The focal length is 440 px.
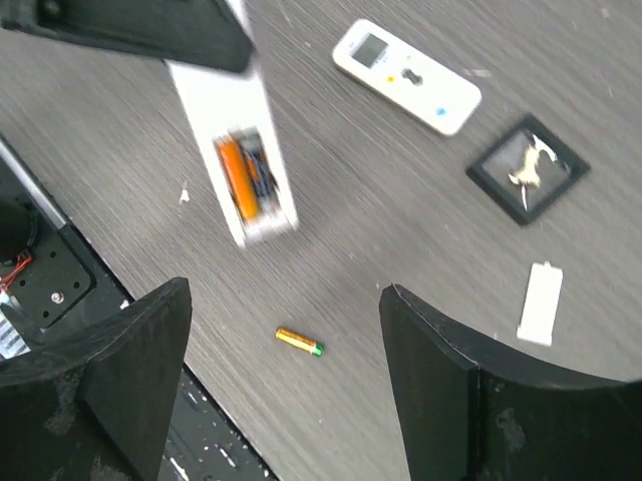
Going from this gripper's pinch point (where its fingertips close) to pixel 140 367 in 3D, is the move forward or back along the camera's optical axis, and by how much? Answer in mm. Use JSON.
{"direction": "back", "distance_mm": 51}

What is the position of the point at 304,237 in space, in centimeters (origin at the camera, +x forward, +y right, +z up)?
(39.2, -1.6, 0.2)

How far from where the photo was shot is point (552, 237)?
0.377 metres

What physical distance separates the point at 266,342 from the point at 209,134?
0.221 meters

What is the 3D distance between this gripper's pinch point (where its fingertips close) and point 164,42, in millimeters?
103

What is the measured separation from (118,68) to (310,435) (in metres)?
0.402

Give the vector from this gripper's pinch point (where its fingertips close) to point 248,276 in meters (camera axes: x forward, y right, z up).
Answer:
(0.241, -0.054, -0.015)

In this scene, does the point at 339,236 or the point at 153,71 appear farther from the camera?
the point at 153,71

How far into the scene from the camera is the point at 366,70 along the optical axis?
388 millimetres

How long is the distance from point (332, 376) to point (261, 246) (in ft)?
0.427

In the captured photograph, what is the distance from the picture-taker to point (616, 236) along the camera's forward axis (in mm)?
374

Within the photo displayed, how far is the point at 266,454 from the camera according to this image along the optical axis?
0.365 meters

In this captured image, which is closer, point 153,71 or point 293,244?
point 293,244

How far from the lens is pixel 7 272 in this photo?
15.49 inches

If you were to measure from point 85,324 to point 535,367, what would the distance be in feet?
1.336

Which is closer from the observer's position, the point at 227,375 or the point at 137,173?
the point at 227,375

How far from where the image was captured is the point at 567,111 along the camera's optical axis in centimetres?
39.2

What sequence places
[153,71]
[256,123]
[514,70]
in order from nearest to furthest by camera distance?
[256,123] < [514,70] < [153,71]

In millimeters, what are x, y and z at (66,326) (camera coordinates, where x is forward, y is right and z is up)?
(389, -238, -80)

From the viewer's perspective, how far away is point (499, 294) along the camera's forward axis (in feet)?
1.223

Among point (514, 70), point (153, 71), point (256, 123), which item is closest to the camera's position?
point (256, 123)

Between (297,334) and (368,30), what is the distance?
27.9cm

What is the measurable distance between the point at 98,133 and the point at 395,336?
40.7 centimetres

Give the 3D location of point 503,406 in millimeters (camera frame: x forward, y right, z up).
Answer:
(66, 27, -25)

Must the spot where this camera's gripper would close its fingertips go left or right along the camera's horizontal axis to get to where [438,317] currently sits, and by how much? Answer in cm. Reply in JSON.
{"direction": "right", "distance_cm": 4.2}

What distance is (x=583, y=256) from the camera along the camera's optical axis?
1.224ft

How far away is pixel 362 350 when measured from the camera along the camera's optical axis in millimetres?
374
